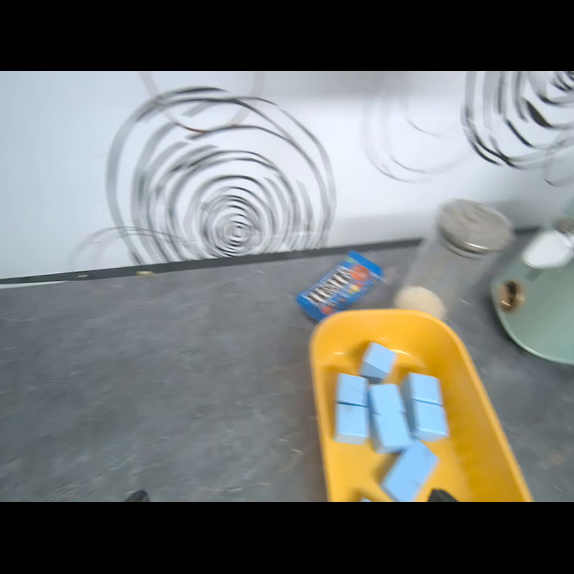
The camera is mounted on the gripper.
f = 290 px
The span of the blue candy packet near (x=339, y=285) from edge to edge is 5.8cm.
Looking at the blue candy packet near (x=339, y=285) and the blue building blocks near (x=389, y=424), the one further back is the blue candy packet.
